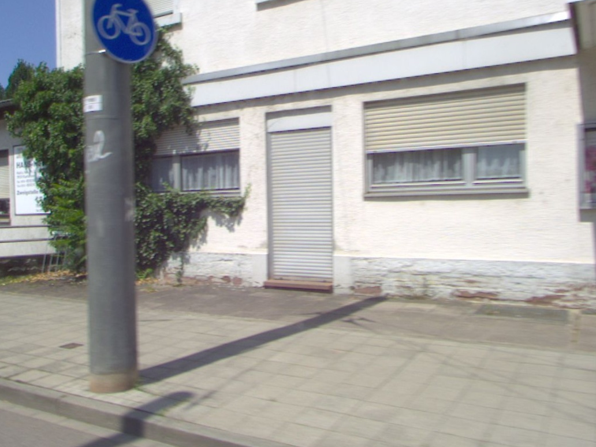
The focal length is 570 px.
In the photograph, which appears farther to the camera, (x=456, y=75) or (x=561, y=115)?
(x=456, y=75)

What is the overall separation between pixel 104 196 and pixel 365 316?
3879 mm

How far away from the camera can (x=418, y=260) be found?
8062 mm

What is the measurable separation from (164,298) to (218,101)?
3.28 m

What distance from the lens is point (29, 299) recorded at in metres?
8.73

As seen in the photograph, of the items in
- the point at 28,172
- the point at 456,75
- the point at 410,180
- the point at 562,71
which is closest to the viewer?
the point at 562,71

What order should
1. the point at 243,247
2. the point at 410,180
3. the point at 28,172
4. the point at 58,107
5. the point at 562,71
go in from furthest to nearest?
1. the point at 28,172
2. the point at 58,107
3. the point at 243,247
4. the point at 410,180
5. the point at 562,71

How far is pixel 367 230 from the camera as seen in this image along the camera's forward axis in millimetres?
8419

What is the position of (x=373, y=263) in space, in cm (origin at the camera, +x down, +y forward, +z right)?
(56, 836, 109)

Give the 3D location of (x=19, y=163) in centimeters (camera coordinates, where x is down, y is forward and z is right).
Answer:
(-128, 1207, -615)

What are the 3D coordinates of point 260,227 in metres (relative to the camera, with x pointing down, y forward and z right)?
(0.07, 9.26, -0.62)

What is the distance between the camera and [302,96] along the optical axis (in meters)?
8.81

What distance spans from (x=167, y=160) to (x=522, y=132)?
25.0 feet

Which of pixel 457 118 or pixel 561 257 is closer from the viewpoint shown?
pixel 561 257

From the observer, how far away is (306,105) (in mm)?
8805

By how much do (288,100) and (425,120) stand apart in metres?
2.20

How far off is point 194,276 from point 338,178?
123 inches

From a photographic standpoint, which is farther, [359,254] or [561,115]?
[359,254]

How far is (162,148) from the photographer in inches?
404

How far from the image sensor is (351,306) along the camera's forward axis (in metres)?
7.72

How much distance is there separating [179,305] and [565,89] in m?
5.75

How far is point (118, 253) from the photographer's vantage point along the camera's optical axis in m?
4.43

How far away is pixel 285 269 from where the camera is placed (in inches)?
360
